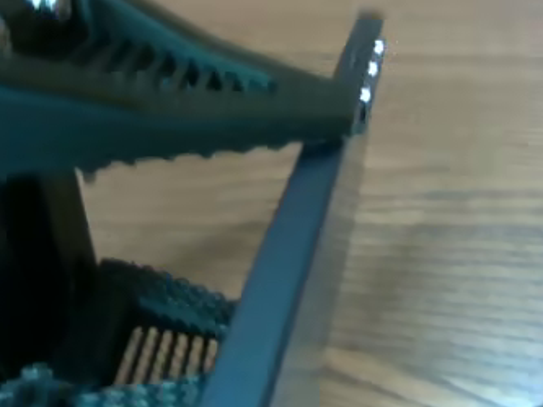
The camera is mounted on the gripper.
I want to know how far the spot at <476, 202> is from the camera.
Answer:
0.283 m.
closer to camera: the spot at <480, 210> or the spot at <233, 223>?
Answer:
The spot at <480, 210>.
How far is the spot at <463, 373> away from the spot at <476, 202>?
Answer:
0.094 m.
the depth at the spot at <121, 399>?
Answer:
0.138 m.
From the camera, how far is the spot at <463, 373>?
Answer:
0.238 m.
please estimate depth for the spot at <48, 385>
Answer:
0.090 m.
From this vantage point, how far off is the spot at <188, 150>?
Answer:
0.087 m.
